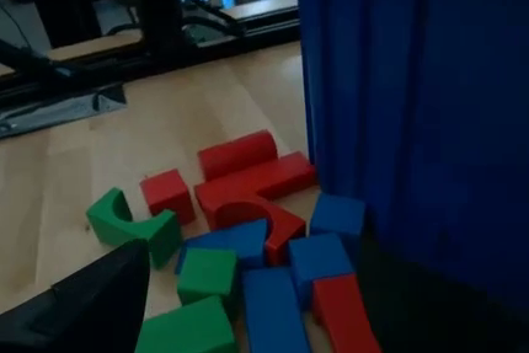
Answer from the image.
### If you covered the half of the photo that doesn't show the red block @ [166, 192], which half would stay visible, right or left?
Left.

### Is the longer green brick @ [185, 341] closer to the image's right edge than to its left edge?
No.

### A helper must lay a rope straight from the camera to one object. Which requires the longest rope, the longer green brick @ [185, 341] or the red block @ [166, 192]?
The red block.

